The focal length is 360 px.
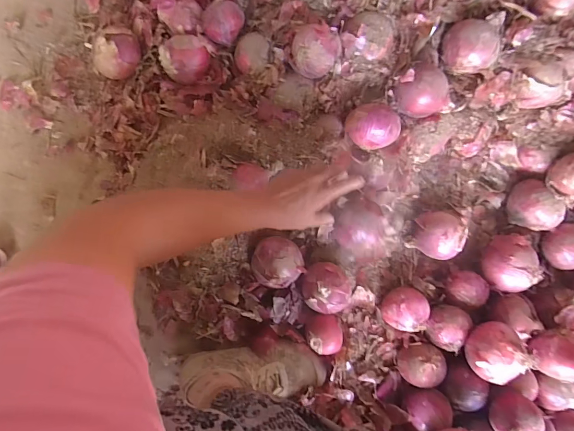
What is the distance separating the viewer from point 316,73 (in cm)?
60.2

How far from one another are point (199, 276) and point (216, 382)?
175 millimetres

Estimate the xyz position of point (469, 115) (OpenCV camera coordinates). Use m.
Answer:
(0.321, -0.178, 0.658)

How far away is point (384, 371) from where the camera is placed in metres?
0.678

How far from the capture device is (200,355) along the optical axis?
63.3 centimetres

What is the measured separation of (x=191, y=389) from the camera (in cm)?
55.6

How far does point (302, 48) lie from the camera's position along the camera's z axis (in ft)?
1.908

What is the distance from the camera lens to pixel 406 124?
2.098 ft

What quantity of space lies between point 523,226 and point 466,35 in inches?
14.62

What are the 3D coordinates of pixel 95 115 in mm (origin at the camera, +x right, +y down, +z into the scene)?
(-366, -191, 659)

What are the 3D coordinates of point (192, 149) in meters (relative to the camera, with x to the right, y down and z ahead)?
(-0.160, -0.110, 0.588)

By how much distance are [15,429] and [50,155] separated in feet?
2.181

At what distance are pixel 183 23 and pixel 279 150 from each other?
0.290 metres

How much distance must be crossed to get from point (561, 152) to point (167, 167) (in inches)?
27.21

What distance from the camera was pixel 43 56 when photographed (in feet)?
2.147

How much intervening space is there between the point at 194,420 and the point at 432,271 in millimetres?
541

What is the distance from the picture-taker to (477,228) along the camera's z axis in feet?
2.434

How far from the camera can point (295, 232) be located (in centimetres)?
65.5

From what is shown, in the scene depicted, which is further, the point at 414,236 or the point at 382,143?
the point at 414,236
